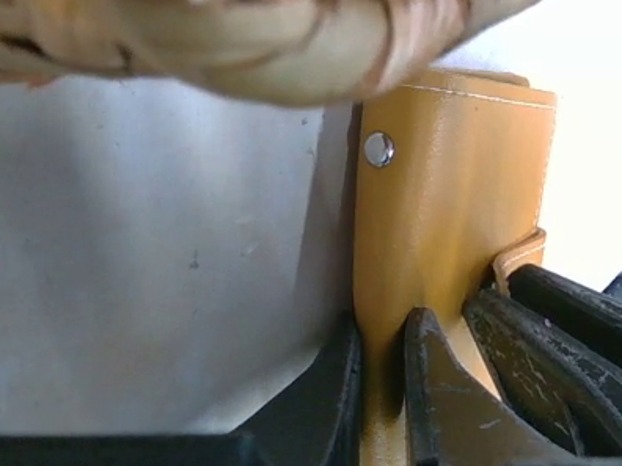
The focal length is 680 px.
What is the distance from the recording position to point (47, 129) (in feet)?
0.299

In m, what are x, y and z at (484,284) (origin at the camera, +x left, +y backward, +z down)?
(-0.043, -0.165, 0.013)

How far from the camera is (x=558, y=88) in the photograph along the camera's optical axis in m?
0.203

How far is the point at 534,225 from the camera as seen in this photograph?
0.177 meters

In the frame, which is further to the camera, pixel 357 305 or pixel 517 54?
pixel 517 54

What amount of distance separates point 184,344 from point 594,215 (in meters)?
0.196

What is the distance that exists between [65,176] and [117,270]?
0.017m

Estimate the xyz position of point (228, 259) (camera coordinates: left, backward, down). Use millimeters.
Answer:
(14, -121, 5)

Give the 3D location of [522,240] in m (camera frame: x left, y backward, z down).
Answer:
(-0.055, -0.173, 0.002)

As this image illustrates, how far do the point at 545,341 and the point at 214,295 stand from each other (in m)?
0.072

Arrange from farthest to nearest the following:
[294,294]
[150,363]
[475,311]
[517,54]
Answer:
1. [517,54]
2. [475,311]
3. [294,294]
4. [150,363]

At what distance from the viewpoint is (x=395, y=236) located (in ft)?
0.443

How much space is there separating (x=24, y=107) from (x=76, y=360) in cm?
3.8

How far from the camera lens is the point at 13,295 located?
0.094 meters

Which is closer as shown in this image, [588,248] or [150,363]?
[150,363]

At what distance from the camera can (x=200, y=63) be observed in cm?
3.0

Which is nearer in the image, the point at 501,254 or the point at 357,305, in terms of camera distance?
the point at 357,305

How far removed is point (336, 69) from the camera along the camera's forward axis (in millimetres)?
35

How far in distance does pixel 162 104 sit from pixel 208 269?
0.097 feet

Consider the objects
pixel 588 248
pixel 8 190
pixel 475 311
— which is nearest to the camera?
pixel 8 190

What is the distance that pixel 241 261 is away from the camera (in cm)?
12.3

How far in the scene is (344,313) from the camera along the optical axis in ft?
0.491

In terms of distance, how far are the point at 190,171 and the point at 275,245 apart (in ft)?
0.083
